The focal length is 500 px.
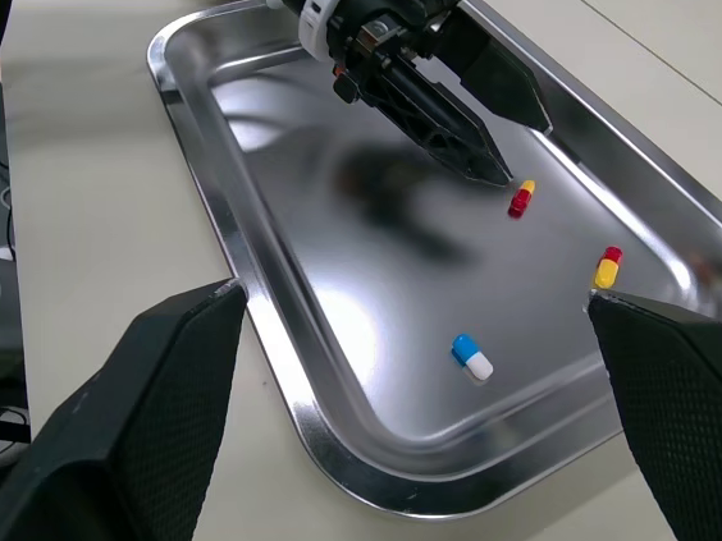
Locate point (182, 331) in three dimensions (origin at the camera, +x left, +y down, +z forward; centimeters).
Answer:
(2.5, 0.9, 7.2)

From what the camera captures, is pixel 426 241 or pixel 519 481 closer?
pixel 519 481

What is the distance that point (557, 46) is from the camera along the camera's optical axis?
331 mm

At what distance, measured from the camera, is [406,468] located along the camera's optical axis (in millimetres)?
168

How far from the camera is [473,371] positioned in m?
0.196

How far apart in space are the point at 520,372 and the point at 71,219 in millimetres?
217

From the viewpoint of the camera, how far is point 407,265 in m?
0.227

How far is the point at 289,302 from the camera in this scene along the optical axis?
20.8 cm

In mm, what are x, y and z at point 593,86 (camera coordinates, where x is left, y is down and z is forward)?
(-146, -116, 306)

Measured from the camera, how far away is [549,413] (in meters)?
0.182

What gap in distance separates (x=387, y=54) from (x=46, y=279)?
0.179 m

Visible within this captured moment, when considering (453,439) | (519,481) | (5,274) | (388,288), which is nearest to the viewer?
(519,481)

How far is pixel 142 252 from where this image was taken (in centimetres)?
23.2

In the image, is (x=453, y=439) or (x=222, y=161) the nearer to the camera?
(x=453, y=439)

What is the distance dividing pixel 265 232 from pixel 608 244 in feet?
0.536

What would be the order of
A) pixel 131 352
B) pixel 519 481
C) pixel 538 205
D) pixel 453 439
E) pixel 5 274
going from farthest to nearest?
pixel 5 274 > pixel 538 205 > pixel 453 439 > pixel 519 481 > pixel 131 352

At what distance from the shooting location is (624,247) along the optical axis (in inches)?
9.23

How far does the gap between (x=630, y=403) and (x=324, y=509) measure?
0.387 ft

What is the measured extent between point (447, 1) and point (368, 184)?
0.300ft

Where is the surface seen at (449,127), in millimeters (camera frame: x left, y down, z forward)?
(-40, -64, 222)

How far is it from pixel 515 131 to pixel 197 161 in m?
0.172

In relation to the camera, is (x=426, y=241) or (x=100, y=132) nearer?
(x=426, y=241)

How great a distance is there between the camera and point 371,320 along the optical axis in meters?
0.211
